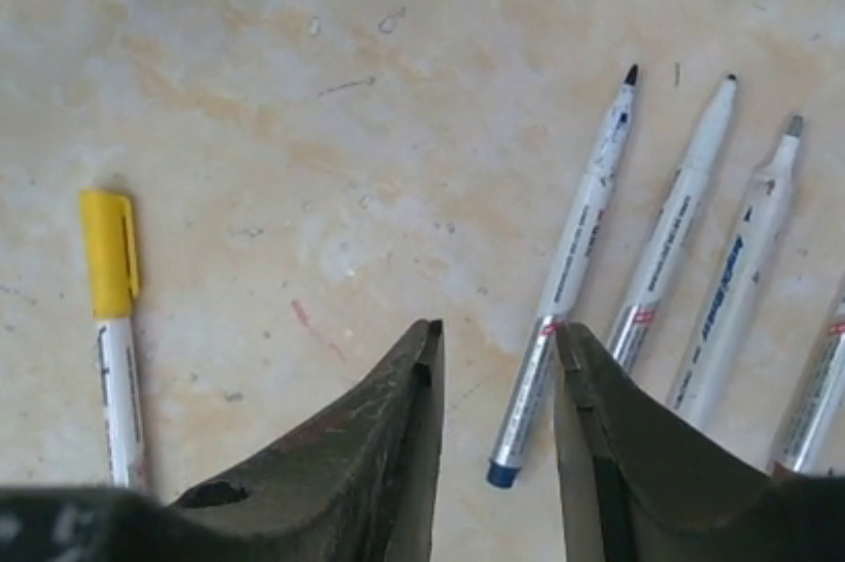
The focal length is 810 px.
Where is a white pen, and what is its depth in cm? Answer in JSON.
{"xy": [602, 164], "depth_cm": 24.6}
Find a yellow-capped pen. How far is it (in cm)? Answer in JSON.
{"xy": [106, 213], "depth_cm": 25.4}
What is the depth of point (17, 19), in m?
0.27
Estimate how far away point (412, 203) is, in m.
0.26
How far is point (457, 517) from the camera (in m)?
0.26
